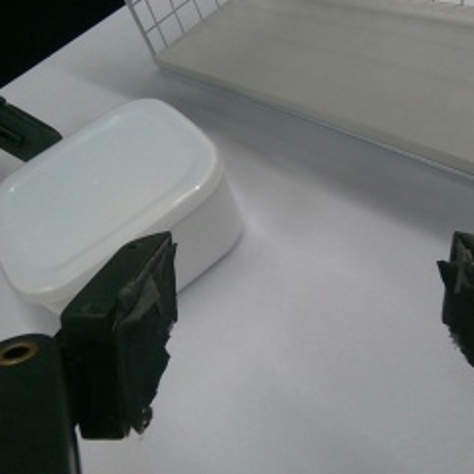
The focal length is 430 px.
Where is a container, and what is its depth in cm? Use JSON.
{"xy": [107, 194], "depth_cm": 22.7}
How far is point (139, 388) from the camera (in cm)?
7.9
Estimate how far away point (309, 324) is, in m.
0.228
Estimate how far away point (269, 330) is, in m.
0.232
